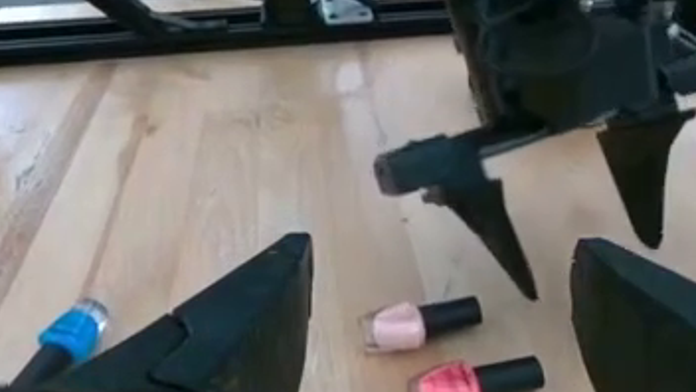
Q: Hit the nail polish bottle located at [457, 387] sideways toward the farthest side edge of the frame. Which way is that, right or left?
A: left
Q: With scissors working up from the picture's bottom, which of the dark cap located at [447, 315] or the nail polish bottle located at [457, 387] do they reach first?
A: the nail polish bottle
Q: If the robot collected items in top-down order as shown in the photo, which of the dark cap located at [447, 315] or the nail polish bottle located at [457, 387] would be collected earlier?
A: the dark cap
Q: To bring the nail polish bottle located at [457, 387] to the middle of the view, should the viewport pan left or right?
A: right
